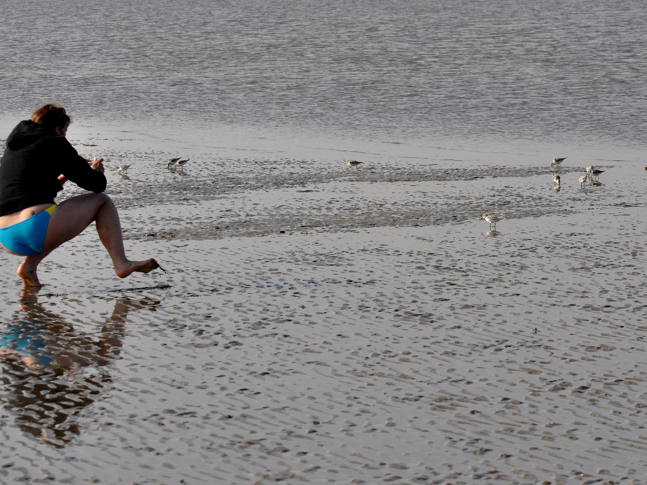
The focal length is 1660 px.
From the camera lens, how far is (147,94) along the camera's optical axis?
4098 cm

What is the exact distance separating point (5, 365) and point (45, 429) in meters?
1.58

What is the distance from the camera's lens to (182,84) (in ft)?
143

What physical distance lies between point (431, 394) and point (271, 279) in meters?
4.33

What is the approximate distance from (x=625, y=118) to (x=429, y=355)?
23.4 m

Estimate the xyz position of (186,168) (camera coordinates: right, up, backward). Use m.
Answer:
(-1.92, 1.04, -23.31)

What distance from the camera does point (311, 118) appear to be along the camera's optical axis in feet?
111

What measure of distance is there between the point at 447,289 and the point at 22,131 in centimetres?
335

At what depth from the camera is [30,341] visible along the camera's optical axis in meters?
10.0

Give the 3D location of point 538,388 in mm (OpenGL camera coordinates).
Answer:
(1158, -787, -8973)

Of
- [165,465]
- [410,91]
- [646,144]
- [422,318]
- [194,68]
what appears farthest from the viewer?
[194,68]

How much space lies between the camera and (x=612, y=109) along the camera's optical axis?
3430 centimetres

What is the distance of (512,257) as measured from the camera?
14444 millimetres

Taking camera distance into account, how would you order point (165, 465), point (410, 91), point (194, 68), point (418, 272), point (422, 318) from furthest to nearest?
point (194, 68) > point (410, 91) > point (418, 272) > point (422, 318) > point (165, 465)

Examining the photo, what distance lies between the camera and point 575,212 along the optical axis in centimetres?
1817

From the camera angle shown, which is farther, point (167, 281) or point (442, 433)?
point (167, 281)

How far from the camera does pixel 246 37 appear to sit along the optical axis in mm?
63396

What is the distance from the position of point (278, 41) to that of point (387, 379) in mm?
51849

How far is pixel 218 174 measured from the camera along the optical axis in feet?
73.5

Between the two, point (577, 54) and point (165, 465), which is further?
point (577, 54)

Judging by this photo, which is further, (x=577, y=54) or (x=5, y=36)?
(x=5, y=36)

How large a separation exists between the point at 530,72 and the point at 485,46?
10.9 m

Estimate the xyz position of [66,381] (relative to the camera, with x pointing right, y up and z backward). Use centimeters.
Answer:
(-137, -74, -885)
